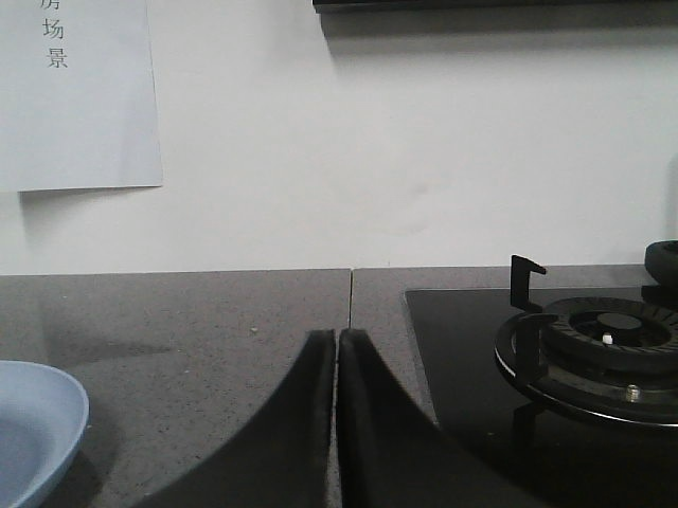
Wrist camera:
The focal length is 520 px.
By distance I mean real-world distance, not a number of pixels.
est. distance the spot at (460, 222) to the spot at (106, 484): 50.3 centimetres.
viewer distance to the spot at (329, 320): 52.8 centimetres.
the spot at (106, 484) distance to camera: 31.0 centimetres.
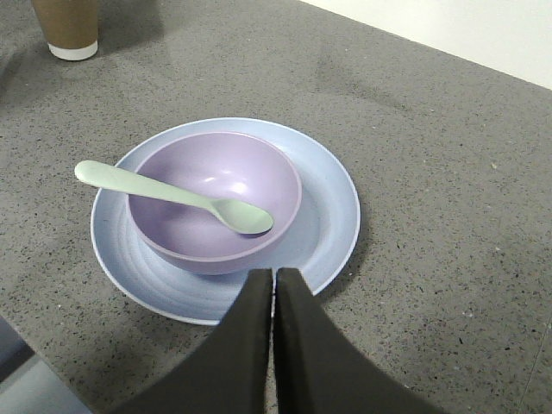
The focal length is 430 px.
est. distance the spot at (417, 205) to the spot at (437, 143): 10.2 centimetres.
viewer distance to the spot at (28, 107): 49.8 centimetres.
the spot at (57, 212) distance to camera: 39.6 centimetres.
